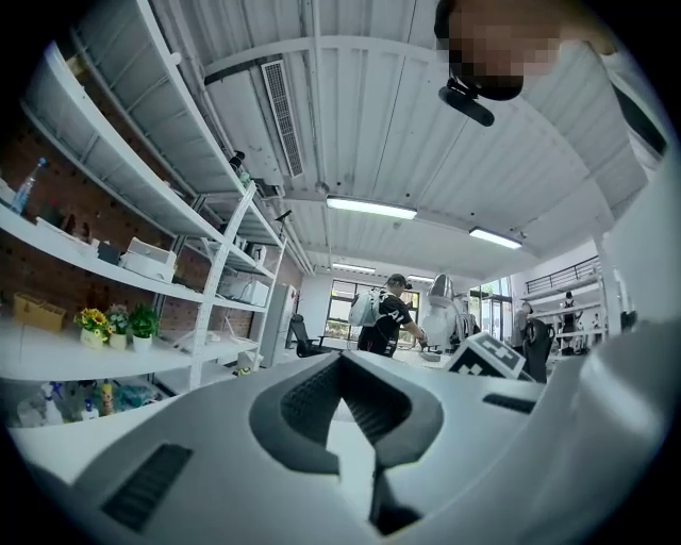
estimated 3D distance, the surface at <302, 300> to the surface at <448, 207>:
4.88m
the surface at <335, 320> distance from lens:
5.37m
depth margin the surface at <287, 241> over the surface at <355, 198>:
1.38m
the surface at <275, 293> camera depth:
2.66m
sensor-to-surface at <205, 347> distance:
0.98m
